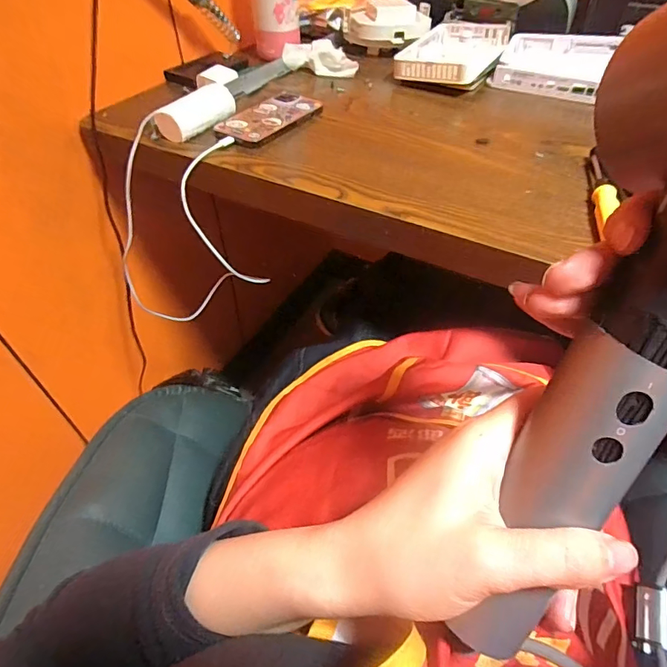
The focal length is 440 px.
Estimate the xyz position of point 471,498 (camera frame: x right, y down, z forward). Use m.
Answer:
(0.051, 0.061, 0.163)

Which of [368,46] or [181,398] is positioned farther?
[368,46]

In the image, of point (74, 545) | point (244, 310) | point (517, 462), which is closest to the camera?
point (517, 462)

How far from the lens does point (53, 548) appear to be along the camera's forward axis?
36.1 cm

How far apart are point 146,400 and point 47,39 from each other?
400mm

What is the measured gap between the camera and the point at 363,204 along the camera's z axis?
16.93 inches

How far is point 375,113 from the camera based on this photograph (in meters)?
0.582

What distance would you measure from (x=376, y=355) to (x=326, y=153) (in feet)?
0.779

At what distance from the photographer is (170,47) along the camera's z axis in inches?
24.11

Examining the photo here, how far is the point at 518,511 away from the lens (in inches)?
6.30

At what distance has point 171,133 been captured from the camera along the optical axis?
1.643 feet

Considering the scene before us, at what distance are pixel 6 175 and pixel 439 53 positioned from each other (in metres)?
0.610

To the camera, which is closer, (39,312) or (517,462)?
(517,462)

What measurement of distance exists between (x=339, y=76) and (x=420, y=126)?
179 millimetres

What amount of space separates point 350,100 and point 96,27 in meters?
0.307

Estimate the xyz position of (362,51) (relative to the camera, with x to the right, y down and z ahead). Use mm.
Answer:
(49, -475, 744)

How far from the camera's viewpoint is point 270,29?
2.158 feet

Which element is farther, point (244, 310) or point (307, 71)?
point (244, 310)

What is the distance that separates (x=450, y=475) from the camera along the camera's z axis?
16.6 cm

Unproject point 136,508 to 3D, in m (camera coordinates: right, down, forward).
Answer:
(-0.190, 0.168, 0.426)

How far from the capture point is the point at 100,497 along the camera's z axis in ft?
1.341

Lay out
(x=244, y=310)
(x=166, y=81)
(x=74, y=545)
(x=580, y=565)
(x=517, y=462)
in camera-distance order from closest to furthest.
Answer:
(x=580, y=565)
(x=517, y=462)
(x=74, y=545)
(x=166, y=81)
(x=244, y=310)

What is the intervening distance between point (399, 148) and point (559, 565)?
1.563ft
